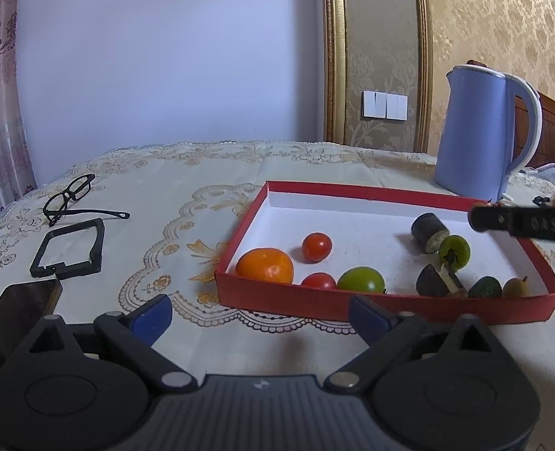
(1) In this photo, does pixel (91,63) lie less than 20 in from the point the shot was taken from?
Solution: no
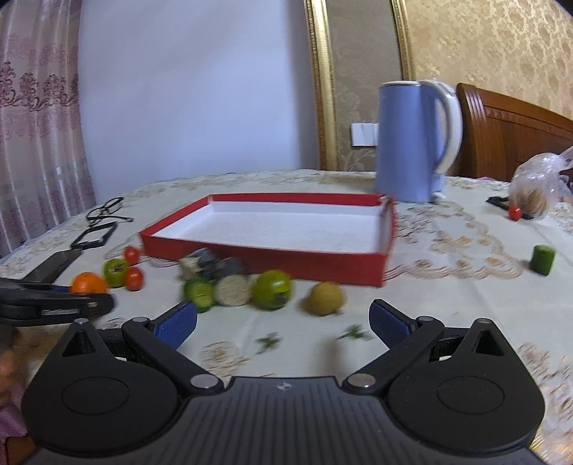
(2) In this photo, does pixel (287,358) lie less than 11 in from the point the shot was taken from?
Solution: yes
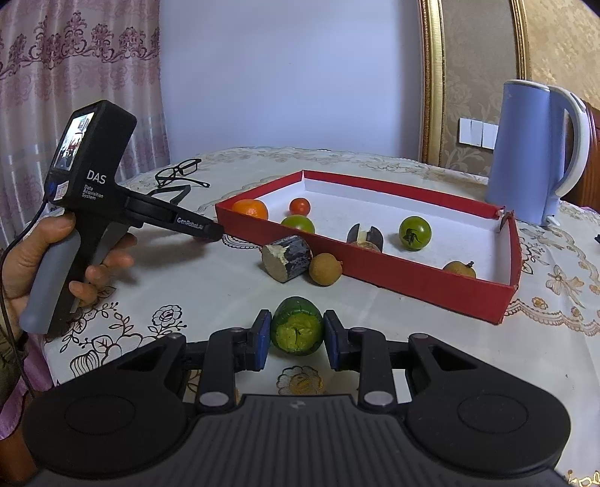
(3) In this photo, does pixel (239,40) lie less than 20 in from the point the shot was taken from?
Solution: no
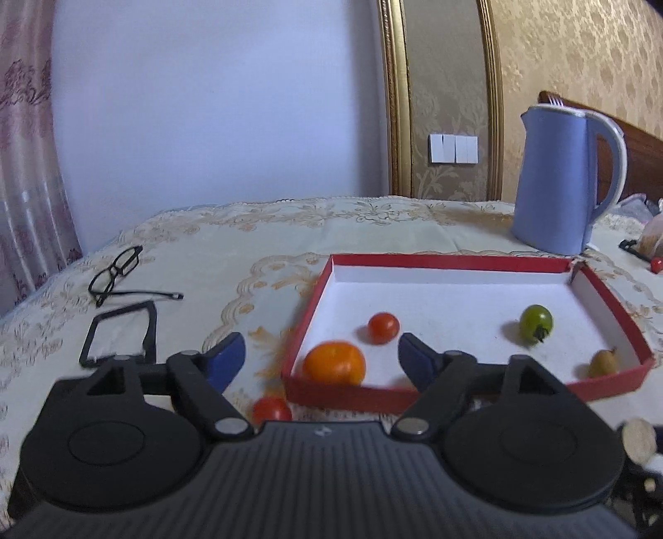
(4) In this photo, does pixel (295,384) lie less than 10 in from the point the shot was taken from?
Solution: yes
